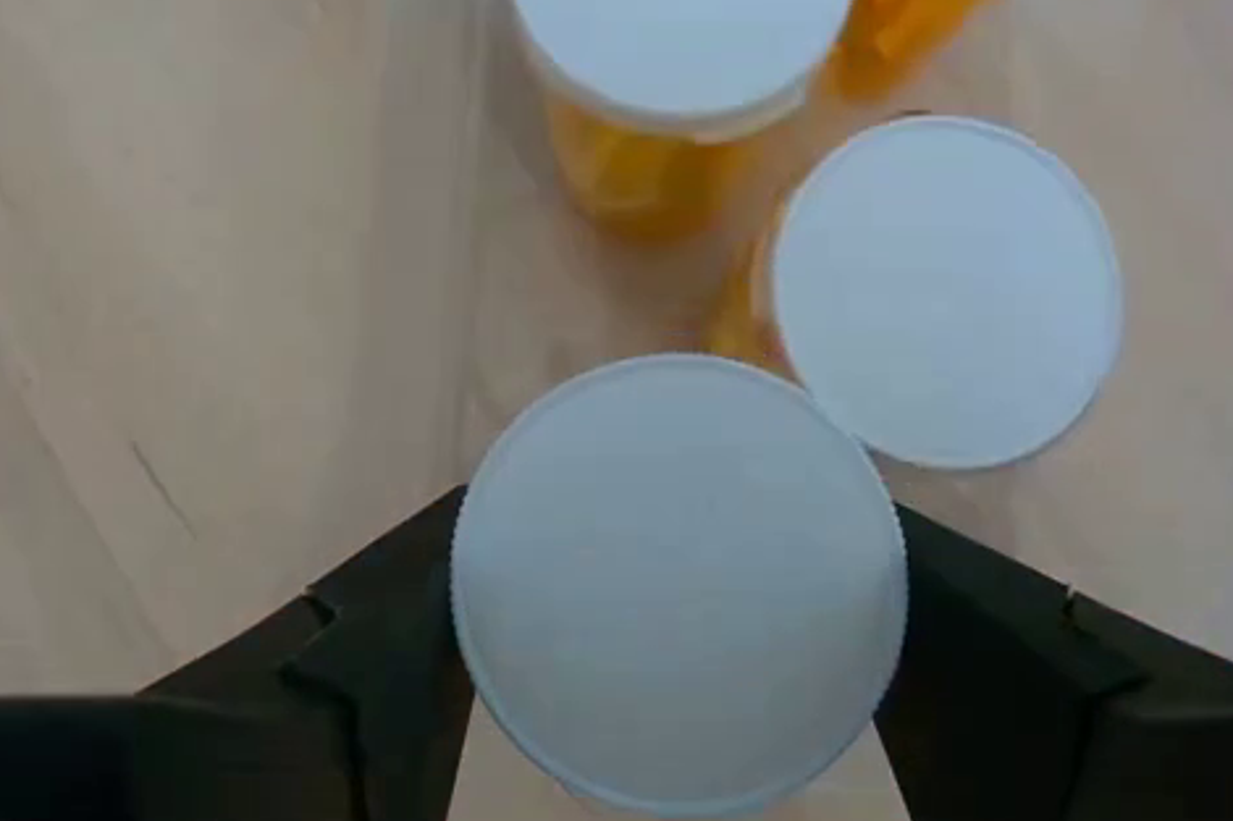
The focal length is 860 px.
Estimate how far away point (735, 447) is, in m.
0.083
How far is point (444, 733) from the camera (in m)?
0.084
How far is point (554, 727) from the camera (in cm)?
7.7
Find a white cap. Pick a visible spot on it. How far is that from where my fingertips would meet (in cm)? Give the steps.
Where the fingertips would meet: pixel (673, 517), depth: about 10.9 cm
White cap: pixel (680, 552), depth: about 8.1 cm
Ahead = object depth - fingertip depth = 8.1 - 10.9 = -2.8 cm
Right of the fingertips: about -0.2 cm
Down from the fingertips: about -0.1 cm
Total distance = sqrt(ahead^2 + right^2 + down^2) = sqrt((-2.8)^2 + (-0.2)^2 + (-0.1)^2) = 2.8 cm
